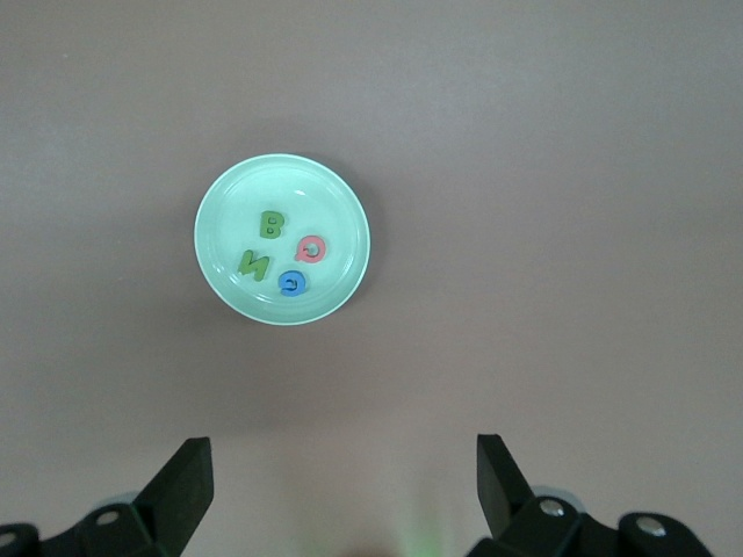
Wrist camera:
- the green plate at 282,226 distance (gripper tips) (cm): 39.5
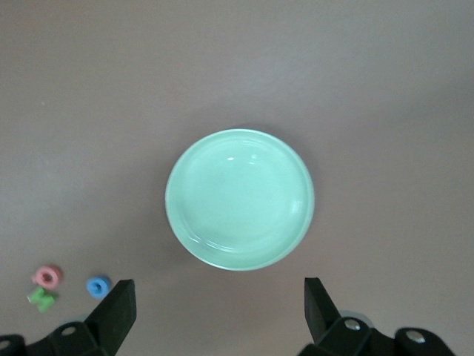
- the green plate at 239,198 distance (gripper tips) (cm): 24.7
